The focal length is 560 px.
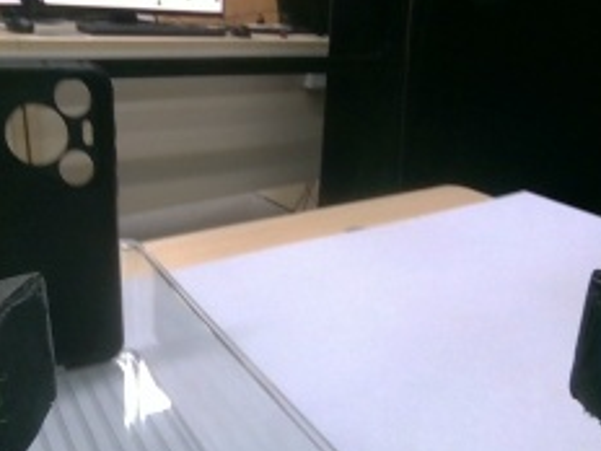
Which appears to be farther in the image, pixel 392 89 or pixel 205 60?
pixel 392 89

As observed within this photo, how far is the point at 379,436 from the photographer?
0.958ft

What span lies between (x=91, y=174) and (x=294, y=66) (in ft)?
3.760

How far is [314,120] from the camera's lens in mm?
2007

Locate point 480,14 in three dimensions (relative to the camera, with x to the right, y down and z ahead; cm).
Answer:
(44.0, -51.9, 145.5)

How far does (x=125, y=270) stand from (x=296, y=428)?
0.163 meters

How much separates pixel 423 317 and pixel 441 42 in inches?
50.76

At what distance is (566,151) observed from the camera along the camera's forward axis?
1273mm

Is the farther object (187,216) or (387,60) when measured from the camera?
(187,216)

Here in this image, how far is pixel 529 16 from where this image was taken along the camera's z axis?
132.7cm

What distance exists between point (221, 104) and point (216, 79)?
80mm

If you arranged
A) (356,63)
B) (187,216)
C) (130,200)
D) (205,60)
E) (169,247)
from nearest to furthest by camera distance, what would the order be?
(169,247) → (205,60) → (356,63) → (130,200) → (187,216)

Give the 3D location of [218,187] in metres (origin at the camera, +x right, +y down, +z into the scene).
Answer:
(-0.271, -0.121, 1.838)

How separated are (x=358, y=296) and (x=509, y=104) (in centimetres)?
111.4

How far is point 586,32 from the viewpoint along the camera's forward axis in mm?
1215

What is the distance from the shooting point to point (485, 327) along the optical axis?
0.407 meters

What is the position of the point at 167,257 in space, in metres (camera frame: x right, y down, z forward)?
(-0.121, 0.030, 0.501)

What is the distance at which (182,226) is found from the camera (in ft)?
7.126

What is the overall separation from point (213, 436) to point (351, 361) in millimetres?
117

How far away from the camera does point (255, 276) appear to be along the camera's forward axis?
0.443 metres

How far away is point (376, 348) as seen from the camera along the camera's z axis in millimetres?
369

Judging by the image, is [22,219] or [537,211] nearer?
[22,219]

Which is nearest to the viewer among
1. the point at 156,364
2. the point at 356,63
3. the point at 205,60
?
the point at 156,364
